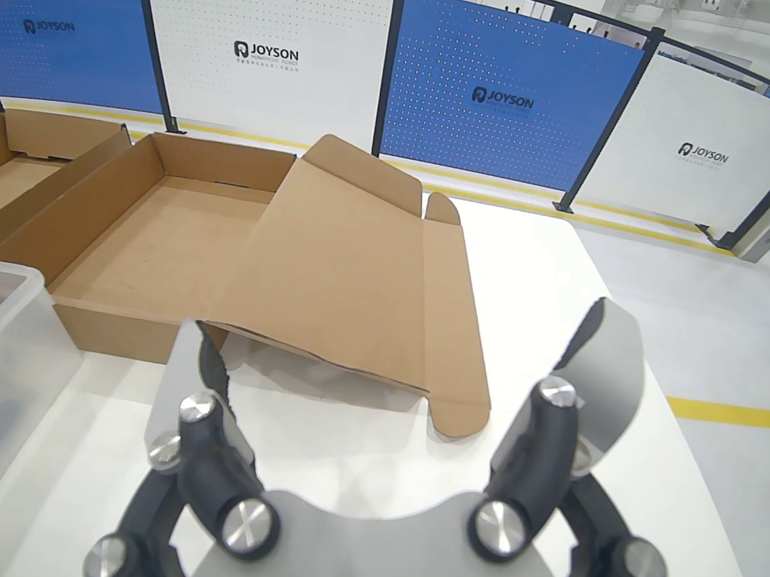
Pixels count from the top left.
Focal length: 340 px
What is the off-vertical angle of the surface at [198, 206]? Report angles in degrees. 89°.
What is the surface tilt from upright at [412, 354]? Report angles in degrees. 67°.
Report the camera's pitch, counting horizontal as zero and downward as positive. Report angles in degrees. 44°.
